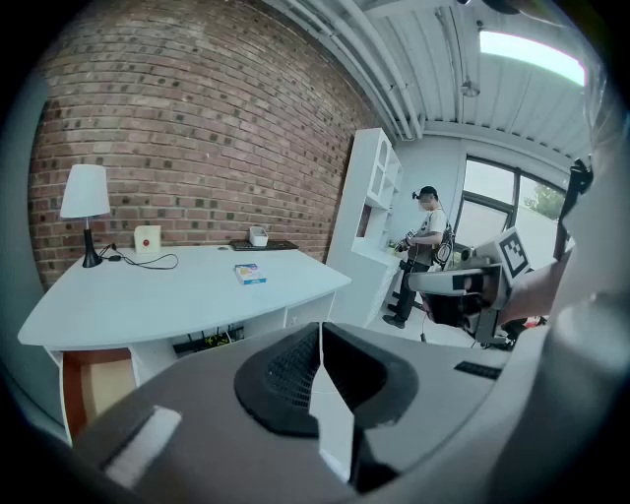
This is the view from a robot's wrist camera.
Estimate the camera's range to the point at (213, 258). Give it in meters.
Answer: The camera sees the point at (213, 258) at a depth of 0.606 m.
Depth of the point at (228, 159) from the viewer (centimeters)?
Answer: Along the camera's viewing axis, the point at (228, 159) is 67.0 cm out.
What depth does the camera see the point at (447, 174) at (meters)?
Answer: Looking through the camera, the point at (447, 174) is about 1.586 m away.
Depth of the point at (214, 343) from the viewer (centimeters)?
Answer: From where the picture was taken, the point at (214, 343) is about 83.6 cm away.
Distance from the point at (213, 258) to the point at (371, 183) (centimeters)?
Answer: Going straight from the point at (371, 183) to the point at (213, 258) covers 128.8 cm.
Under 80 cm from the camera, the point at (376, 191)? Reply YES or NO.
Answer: NO
